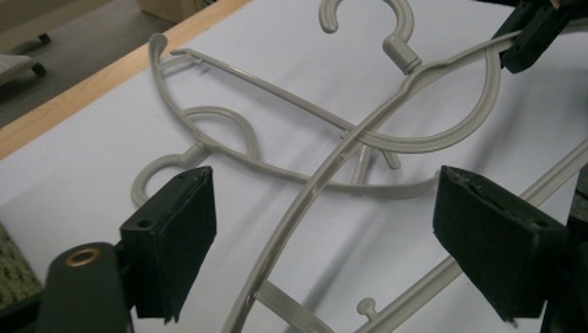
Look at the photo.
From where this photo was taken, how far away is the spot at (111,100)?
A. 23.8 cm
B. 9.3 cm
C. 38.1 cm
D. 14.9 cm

C.

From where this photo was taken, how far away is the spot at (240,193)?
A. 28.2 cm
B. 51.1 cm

A.

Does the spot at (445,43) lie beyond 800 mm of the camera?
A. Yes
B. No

B.

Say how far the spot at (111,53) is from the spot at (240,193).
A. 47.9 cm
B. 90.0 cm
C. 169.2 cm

C.

